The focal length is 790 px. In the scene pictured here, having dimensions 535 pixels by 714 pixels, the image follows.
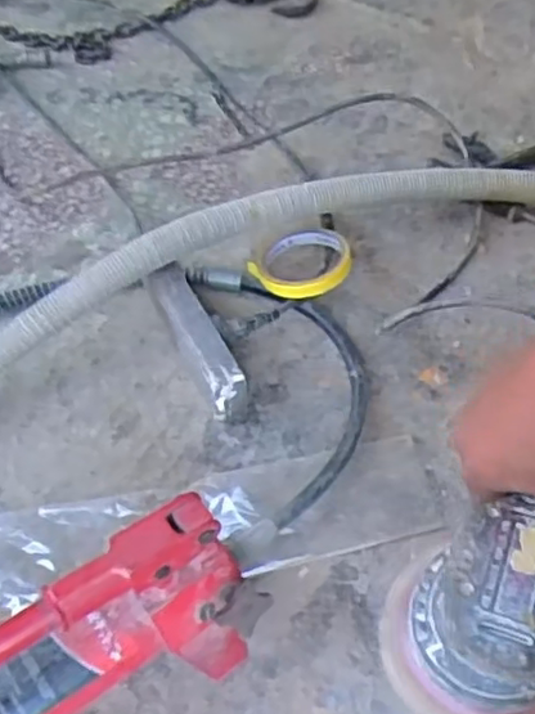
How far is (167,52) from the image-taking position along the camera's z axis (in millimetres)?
1076

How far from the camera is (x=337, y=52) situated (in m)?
1.051

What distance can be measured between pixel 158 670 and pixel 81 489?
0.558 ft

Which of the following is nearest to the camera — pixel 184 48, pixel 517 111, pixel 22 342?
pixel 22 342

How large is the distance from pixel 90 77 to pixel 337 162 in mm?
369

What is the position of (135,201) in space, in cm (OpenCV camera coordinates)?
(-14.4, -17.1, 90.0)

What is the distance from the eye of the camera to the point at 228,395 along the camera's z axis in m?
0.672

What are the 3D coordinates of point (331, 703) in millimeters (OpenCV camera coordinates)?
(45, 246, 553)

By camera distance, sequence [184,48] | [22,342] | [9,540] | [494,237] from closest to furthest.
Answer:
1. [9,540]
2. [22,342]
3. [494,237]
4. [184,48]

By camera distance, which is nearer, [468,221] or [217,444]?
[217,444]

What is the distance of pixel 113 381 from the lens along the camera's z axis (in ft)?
2.435

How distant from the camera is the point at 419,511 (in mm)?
631

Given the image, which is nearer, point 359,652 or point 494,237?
point 359,652

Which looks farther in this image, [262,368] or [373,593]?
[262,368]

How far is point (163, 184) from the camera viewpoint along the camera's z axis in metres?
0.920

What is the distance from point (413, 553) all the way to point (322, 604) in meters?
0.082

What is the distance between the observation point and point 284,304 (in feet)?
2.532

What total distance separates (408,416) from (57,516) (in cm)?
30.7

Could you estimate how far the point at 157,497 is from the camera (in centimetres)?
65.3

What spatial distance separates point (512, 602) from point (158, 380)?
41.5cm

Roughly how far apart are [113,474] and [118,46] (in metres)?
0.661

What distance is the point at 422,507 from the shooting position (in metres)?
0.633

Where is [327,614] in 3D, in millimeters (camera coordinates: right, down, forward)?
(46, 196, 594)
